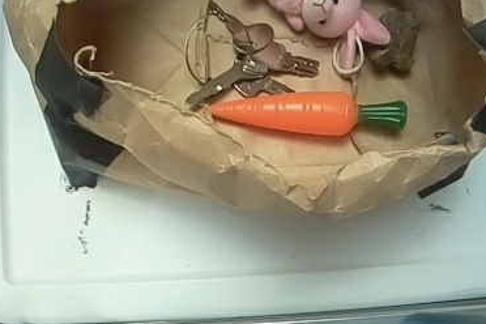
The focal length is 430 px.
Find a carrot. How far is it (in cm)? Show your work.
Location: (291, 116)
Edges: (210, 113), (405, 113)
Size in pixels = 405 - 210 = 195 px
Real size ~ 12.8 cm
Distance = focal length * real size / size in pixels = 430 * 12.8 / 195 = 28.2 cm
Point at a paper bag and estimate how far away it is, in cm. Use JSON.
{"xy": [143, 132], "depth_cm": 18.0}
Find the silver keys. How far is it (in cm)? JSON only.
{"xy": [246, 69], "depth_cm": 29.6}
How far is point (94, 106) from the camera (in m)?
0.181
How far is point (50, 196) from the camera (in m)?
0.293
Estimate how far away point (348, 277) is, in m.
0.283
